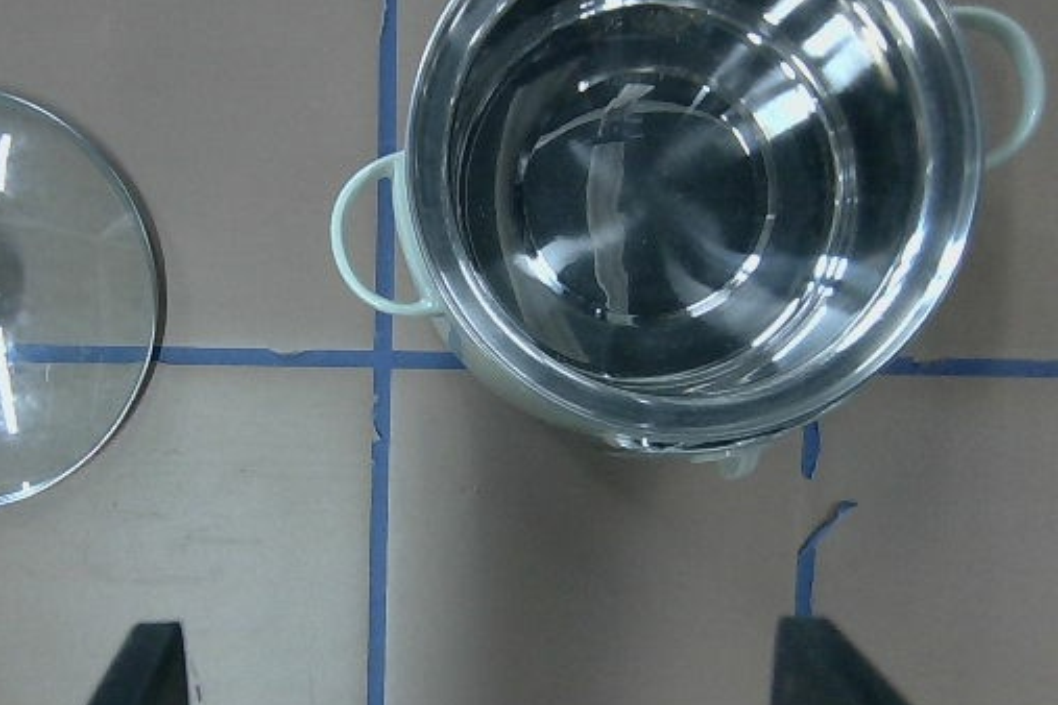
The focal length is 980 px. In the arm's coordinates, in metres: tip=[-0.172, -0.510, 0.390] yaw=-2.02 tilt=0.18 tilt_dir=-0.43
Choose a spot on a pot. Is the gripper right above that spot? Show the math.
Pot: pixel (689, 165)
Going straight down, the gripper lands at: (448, 463)
Offset right in the picture ≈ 0.124 m
Offset up in the picture ≈ 0.153 m
Picture right, in the arm's axes = (cos(yaw), sin(yaw)) = (cos(-2.02), sin(-2.02)) = (-0.434, -0.901)
Picture up, in the arm's axes = (-sin(yaw), cos(yaw)) = (0.901, -0.434)
Move = offset right * picture right + offset up * picture up = 0.124 * (-0.434, -0.901) + 0.153 * (0.901, -0.434) = (0.084, -0.178) m
Target = tip + move = (-0.172, -0.510) + (0.084, -0.178) = (-0.088, -0.688) m
Distance to move = sqrt(0.084^2 + (-0.178)^2) = 0.197 m
Lined up (within 0.02 m)? 0.197 >= 0.02, so no
